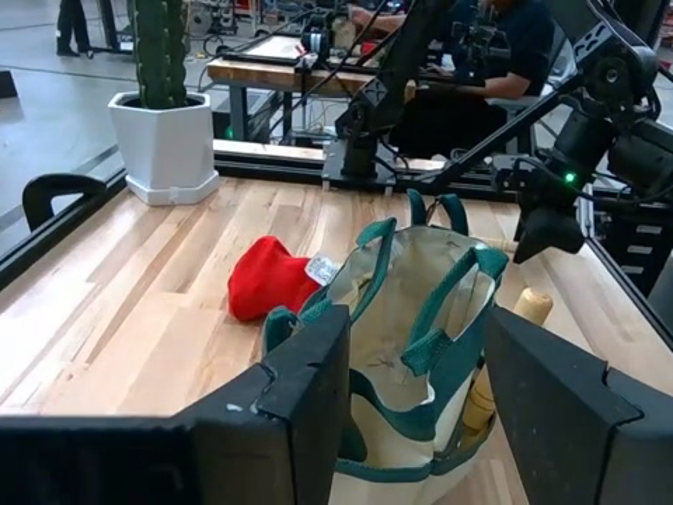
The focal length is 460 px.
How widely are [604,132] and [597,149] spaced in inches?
0.77

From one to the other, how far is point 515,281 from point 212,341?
374 millimetres

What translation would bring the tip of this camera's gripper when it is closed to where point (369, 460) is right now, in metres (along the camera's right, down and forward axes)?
(-0.003, 0.085, 0.119)

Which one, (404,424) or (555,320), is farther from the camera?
(555,320)

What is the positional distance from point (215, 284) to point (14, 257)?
21.8 cm

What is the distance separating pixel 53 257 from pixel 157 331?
20.0cm

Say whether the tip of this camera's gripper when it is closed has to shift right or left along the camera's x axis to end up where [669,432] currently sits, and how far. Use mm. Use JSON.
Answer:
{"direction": "right", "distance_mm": 18}

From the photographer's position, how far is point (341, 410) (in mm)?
91

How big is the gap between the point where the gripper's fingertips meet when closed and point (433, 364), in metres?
0.138

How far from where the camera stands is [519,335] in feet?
0.277

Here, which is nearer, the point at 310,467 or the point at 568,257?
the point at 310,467

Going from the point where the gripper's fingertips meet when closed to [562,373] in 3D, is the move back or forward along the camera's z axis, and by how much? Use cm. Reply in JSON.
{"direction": "back", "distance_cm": 4.0}

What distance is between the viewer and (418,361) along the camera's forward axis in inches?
9.22

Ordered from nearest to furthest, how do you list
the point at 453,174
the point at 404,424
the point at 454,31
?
the point at 404,424 < the point at 453,174 < the point at 454,31

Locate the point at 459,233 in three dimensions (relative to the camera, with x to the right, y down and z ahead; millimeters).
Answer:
(96, -15, 348)

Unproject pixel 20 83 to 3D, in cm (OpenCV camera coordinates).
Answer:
(-287.6, -154.4, 440.3)

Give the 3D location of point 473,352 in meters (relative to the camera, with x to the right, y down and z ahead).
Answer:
(0.079, 0.058, 0.256)

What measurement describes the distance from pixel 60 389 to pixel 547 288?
1.741 feet

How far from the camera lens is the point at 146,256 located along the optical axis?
0.578 m

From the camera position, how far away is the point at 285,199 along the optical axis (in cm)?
74.0

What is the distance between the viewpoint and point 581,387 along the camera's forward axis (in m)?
0.064

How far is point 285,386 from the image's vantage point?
0.224 feet

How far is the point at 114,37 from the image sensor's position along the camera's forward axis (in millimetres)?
5499

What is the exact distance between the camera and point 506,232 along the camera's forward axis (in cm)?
68.9

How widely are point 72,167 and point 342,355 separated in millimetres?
3293

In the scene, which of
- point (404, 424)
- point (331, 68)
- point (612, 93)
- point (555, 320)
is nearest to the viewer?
point (404, 424)

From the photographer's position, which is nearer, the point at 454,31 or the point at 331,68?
the point at 331,68
